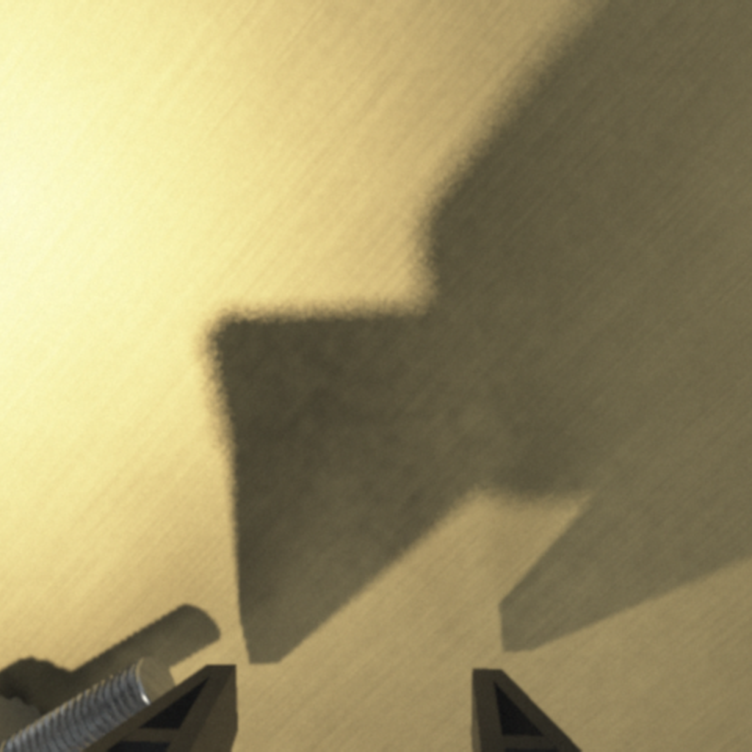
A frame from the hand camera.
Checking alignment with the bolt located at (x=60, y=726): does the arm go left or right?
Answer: left
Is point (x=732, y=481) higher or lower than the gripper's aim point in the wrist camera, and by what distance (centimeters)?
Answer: up by 2.8 centimeters
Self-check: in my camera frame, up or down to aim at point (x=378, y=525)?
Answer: up
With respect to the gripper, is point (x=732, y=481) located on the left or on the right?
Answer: right
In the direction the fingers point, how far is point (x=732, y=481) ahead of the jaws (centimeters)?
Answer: 0.8 centimeters
